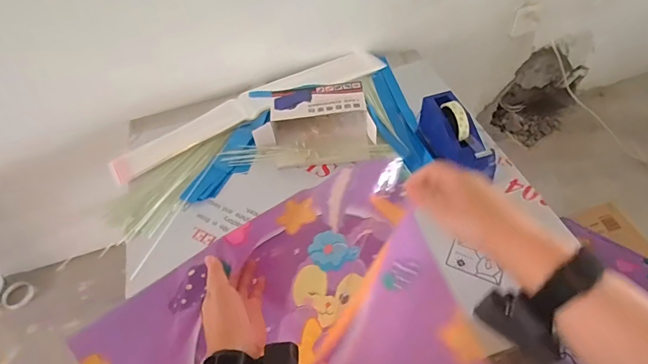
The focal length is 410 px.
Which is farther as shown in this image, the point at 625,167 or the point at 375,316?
the point at 625,167

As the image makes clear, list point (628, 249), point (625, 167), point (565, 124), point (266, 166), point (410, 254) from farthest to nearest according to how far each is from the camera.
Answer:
point (565, 124) > point (625, 167) > point (628, 249) > point (266, 166) > point (410, 254)

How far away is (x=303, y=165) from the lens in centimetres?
88.0

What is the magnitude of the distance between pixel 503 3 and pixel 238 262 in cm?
102.2

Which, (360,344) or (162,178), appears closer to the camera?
(360,344)

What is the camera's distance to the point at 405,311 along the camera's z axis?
0.409 metres

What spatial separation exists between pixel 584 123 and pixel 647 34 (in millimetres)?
431

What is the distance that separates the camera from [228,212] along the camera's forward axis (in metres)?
0.818

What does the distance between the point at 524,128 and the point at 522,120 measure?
31 millimetres

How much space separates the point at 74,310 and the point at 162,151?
61.6 centimetres

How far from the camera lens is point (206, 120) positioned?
0.972 m

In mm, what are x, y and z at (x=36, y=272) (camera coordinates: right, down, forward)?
(-881, 277, 1252)

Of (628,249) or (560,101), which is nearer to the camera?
(628,249)

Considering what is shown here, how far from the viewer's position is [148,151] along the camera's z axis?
3.073 feet

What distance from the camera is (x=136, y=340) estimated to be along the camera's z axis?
46.4cm

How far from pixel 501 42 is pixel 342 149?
68.0 cm

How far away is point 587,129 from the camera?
134.7 centimetres

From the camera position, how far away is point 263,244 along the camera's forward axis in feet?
1.847

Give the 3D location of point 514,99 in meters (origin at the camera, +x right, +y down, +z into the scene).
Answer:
(0.756, -0.328, 1.635)

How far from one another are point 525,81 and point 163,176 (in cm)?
119.0

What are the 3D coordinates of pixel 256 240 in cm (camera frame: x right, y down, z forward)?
(-9.0, 7.7, 54.1)

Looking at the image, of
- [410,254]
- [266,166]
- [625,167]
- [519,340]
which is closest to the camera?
[519,340]

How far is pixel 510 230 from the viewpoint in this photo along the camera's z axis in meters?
0.353
